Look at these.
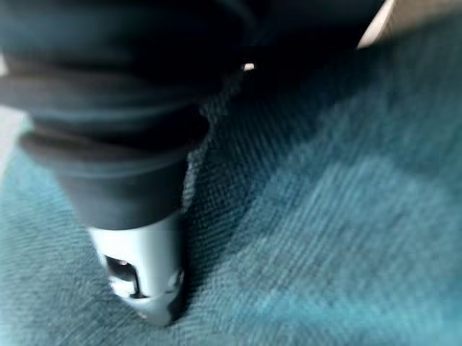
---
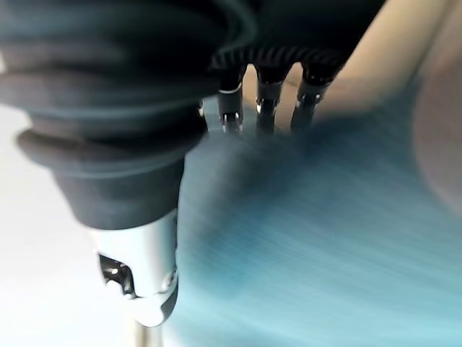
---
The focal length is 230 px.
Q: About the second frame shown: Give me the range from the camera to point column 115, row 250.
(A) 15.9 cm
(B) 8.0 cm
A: B
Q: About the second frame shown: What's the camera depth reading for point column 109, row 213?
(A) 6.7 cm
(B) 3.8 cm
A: A
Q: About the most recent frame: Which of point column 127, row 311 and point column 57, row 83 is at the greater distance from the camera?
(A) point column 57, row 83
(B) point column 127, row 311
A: B
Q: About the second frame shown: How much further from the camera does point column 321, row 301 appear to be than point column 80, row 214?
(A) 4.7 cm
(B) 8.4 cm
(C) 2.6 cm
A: B
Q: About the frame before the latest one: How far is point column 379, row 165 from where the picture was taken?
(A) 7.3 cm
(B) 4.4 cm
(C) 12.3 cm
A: A
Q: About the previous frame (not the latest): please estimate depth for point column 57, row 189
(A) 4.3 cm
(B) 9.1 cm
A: B
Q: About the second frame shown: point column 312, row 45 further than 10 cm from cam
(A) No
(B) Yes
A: A
